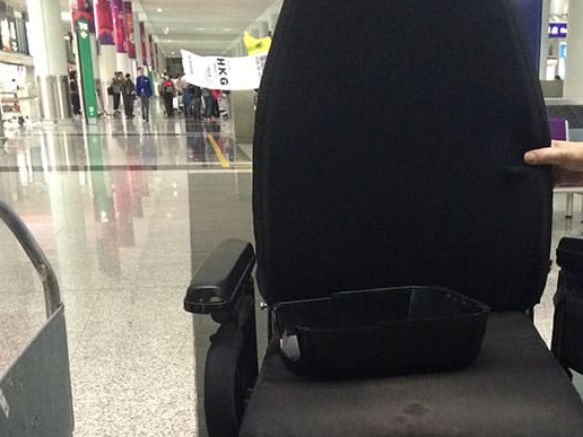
### What is the longest measurement of the black plastic tray? Answer in a sentence.
It's about 0.9 ft long.

### What is the Euclidean distance between the black plastic tray at pixel (382, 332) and the black seat cushion at pixel (421, 427)? Tell me briefly.
Roughly 0.6 ft in a straight line.

